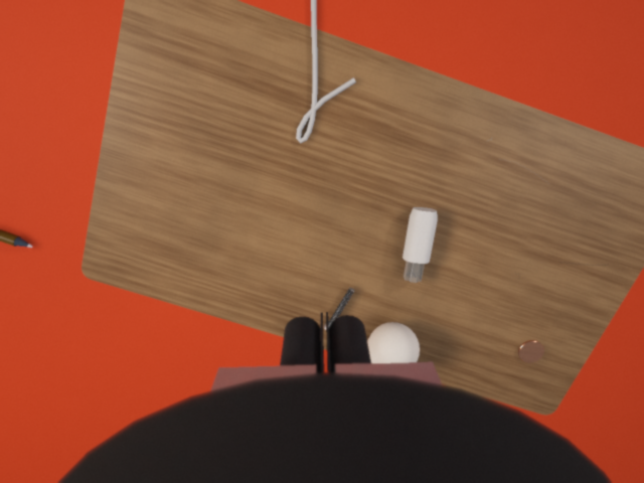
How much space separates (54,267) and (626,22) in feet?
1.363

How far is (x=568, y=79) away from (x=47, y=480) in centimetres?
52.1

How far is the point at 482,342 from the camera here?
32.3 cm

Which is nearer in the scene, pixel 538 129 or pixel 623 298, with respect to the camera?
pixel 538 129

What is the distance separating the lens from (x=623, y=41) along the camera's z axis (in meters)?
0.258

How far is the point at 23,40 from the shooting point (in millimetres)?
264

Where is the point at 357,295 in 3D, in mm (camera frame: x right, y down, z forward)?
(27, 40, 313)

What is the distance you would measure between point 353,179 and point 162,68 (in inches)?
5.59

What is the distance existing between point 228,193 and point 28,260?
6.29 inches

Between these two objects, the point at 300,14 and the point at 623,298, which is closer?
the point at 300,14

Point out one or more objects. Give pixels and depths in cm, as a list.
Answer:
- bulb (393, 344): 28.8 cm
- plug (419, 242): 28.4 cm
- bolt (341, 306): 30.9 cm

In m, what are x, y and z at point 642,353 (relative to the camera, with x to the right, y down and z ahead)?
(0.248, 0.087, 0.324)

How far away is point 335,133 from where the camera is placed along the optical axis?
0.277m

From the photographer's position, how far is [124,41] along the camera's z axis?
26.2 cm

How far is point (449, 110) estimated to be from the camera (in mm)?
271

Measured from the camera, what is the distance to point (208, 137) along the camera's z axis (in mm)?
279

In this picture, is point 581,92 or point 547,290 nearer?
point 581,92

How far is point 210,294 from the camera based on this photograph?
31.5cm
